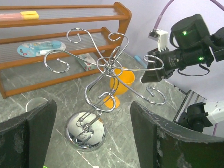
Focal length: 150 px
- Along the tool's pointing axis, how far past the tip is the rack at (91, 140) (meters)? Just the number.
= 0.094
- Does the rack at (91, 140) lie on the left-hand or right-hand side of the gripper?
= left
